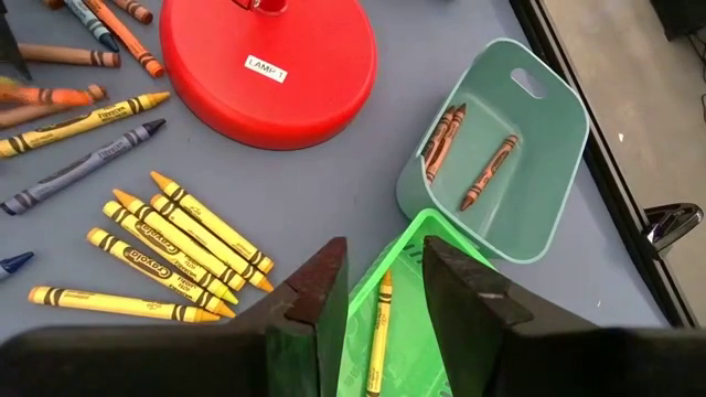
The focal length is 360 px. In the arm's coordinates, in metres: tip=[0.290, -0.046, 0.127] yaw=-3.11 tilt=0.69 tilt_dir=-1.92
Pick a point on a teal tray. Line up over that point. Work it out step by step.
Teal tray: at (552, 154)
Going straight down, the gripper lands at: (309, 281)
Gap right in the picture ≈ 0.189 m
Gap up in the picture ≈ 0.101 m
Picture right, in the arm's axes = (cos(yaw), sin(yaw)) = (cos(-3.11), sin(-3.11)) = (-1.000, -0.032)
Picture up, in the arm's axes = (-sin(yaw), cos(yaw)) = (0.032, -1.000)
Move = gap right × picture right + gap up × picture up = 0.189 × (-1.000, -0.032) + 0.101 × (0.032, -1.000) = (-0.186, -0.107) m
Target = tip + move = (0.290, -0.046) + (-0.186, -0.107) = (0.104, -0.153) m
Length of the move = √((-0.186)² + (-0.107)²) = 0.215 m
Already lined up (within 0.02 m)? 0.215 ≥ 0.02, so no
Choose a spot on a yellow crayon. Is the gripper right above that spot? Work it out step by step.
Yellow crayon: at (380, 320)
Going straight down, the gripper lands at: (309, 281)
Gap right in the picture ≈ 0.047 m
Gap up in the picture ≈ -0.025 m
Picture right, in the arm's axes = (cos(yaw), sin(yaw)) = (cos(-3.11), sin(-3.11)) = (-1.000, -0.032)
Picture up, in the arm's axes = (-sin(yaw), cos(yaw)) = (0.032, -1.000)
Move = gap right × picture right + gap up × picture up = 0.047 × (-1.000, -0.032) + (-0.025) × (0.032, -1.000) = (-0.048, 0.023) m
Target = tip + move = (0.290, -0.046) + (-0.048, 0.023) = (0.242, -0.023) m
Length of the move = √((-0.048)² + 0.023²) = 0.053 m
Lined up (within 0.02 m)? 0.053 ≥ 0.02, so no
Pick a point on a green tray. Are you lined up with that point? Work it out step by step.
Green tray: at (414, 275)
Going straight down, the gripper lands at: (309, 281)
Gap right in the picture ≈ 0.077 m
Gap up in the picture ≈ 0.006 m
Picture right, in the arm's axes = (cos(yaw), sin(yaw)) = (cos(-3.11), sin(-3.11)) = (-1.000, -0.032)
Picture up, in the arm's axes = (-sin(yaw), cos(yaw)) = (0.032, -1.000)
Move = gap right × picture right + gap up × picture up = 0.077 × (-1.000, -0.032) + 0.006 × (0.032, -1.000) = (-0.077, -0.008) m
Target = tip + move = (0.290, -0.046) + (-0.077, -0.008) = (0.213, -0.054) m
Length of the move = √((-0.077)² + (-0.008)²) = 0.077 m
Lined up (within 0.02 m)? 0.077 ≥ 0.02, so no
